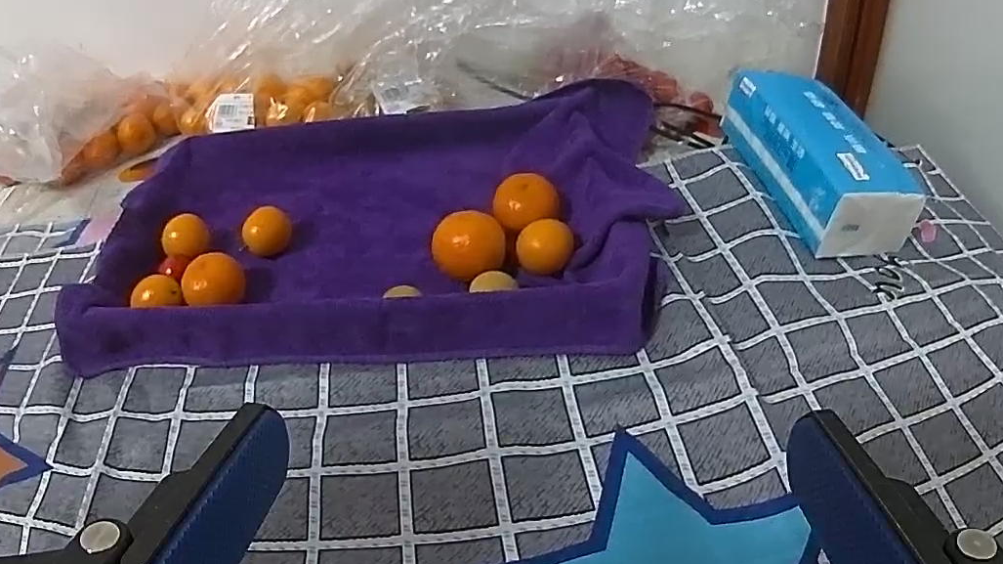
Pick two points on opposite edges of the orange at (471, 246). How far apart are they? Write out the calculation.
Real span ≈ 4.2 cm
Edges: (432, 246), (505, 246)
Apparent span = 505 − 432 = 73 px
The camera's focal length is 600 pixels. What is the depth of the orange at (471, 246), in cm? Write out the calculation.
Depth = focal length × real span ÷ apparent span = 600 × 4.2 ÷ 73 = 34.5 cm
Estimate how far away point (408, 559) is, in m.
0.221
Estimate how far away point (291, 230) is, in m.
0.372
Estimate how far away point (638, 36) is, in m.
0.525
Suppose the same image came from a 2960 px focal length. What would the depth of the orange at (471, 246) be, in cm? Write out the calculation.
Depth = focal length × real span ÷ apparent span = 2960 × 4.2 ÷ 73 = 170.3 cm
